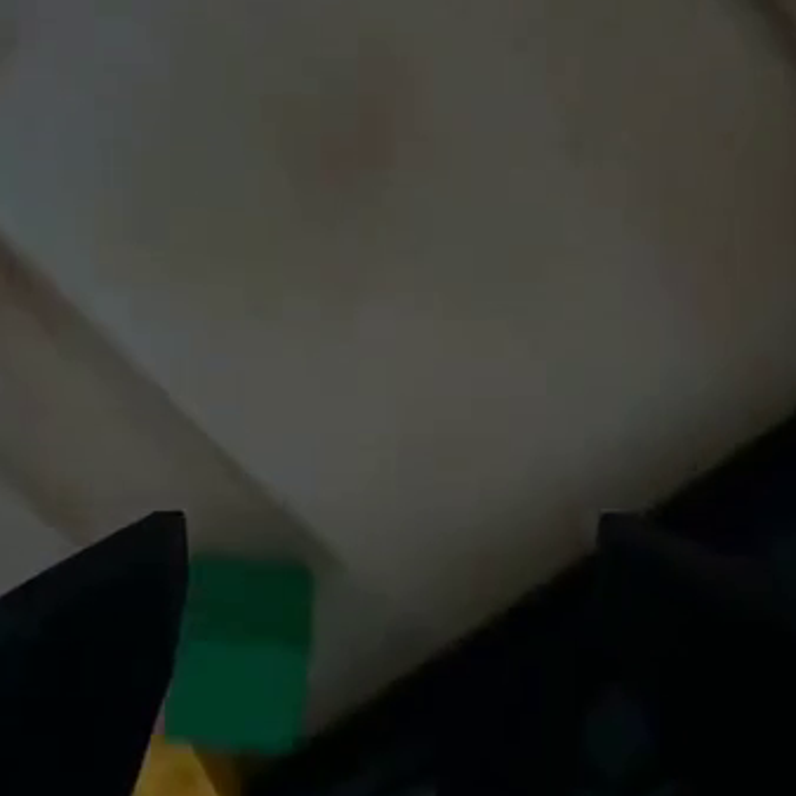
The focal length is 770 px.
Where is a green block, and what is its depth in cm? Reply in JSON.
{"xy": [234, 710], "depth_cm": 16.8}
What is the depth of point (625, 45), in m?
0.141
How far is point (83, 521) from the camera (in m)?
0.184
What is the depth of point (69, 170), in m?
0.150
